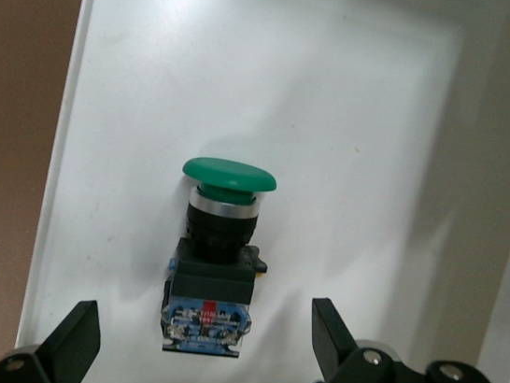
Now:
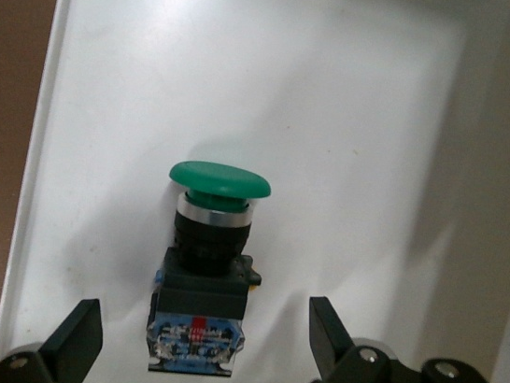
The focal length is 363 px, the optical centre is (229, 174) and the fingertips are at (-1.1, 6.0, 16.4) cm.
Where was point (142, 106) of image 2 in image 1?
[157, 106]
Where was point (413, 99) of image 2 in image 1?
[412, 99]
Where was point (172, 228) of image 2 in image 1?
[184, 219]
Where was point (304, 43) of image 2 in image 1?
[309, 47]
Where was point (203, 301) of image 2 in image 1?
[213, 287]
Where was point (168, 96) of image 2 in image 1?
[181, 97]
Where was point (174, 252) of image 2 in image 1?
[186, 242]
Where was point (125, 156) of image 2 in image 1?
[141, 152]
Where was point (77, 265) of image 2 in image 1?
[96, 254]
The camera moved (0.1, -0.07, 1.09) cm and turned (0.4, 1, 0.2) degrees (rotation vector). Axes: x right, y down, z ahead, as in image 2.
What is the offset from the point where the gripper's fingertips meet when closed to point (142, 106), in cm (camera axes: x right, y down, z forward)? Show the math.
Match in image 1: (157, 106)
Lens distortion: small
Corrected for the turn = (157, 106) rotated by (-0.4, -1, -0.2) degrees = (150, 109)
Disparity in x = 150 − 142 = 8 px, too small to triangulate
Depth ≈ 15.2 cm
Right of the camera = (x − centre x) × depth / focal length = (142 − 229) × 15.2 / 363 = -3.6 cm
Down from the camera = (y − centre y) × depth / focal length = (106 − 174) × 15.2 / 363 = -2.8 cm
From the fingertips = (right, down, depth) − fingertips = (-3.6, -2.8, 15.2) − (-1.1, 6.0, 16.4) = (-2.5, -8.8, -1.2) cm
Between the fingers? no
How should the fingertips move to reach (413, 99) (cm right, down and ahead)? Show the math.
Match in image 1: (412, 99)
Lens distortion: small
Corrected for the turn = (412, 99) rotated by (-0.4, -1, -0.2) degrees = (404, 102)
Disparity in x = 404 − 413 = -9 px, too small to triangulate
Depth ≈ 16.6 cm
Right of the camera = (x − centre x) × depth / focal length = (413 − 229) × 16.6 / 363 = 8.4 cm
Down from the camera = (y − centre y) × depth / focal length = (99 − 174) × 16.6 / 363 = -3.4 cm
From the fingertips = (right, down, depth) − fingertips = (8.4, -3.4, 16.6) − (-1.1, 6.0, 16.4) = (9.5, -9.4, 0.2) cm
Between the fingers? no
